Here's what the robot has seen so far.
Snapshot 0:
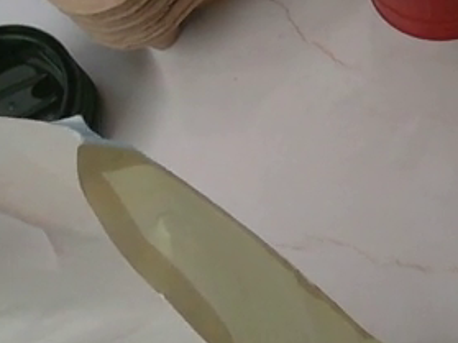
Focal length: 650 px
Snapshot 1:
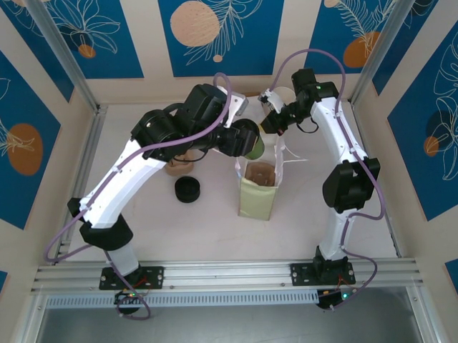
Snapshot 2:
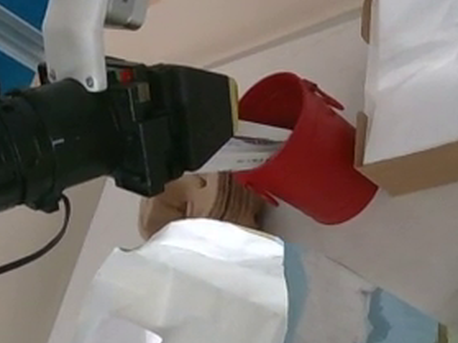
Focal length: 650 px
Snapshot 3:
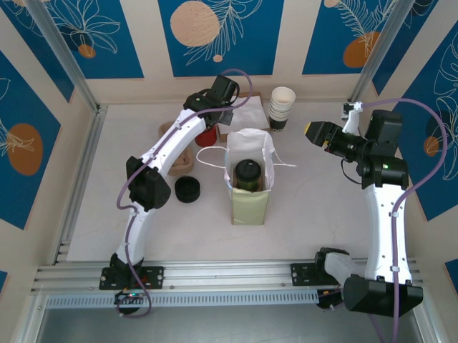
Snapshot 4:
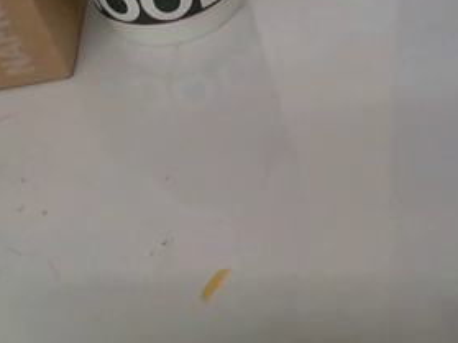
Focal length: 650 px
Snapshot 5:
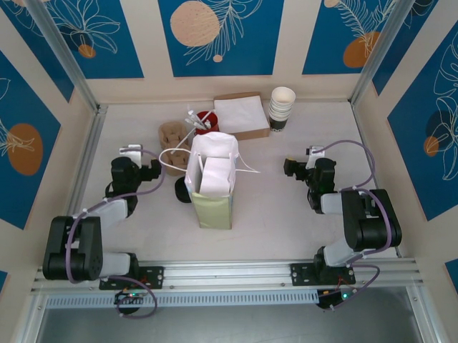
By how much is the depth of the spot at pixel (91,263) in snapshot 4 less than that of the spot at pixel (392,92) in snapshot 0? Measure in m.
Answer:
0.152m.
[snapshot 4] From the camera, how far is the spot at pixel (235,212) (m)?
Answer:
~0.205m.
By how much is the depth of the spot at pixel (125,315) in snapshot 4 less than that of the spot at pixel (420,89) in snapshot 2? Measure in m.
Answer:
0.338m.
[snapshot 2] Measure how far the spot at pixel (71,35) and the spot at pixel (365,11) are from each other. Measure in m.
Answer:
~0.348m.
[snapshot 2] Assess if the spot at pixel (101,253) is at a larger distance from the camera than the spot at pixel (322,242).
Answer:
Yes.
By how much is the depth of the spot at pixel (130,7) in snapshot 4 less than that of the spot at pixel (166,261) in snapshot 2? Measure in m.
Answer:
0.055m.
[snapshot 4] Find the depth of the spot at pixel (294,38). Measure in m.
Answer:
~0.255m.
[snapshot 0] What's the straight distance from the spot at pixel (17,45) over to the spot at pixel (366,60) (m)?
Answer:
~0.205m.
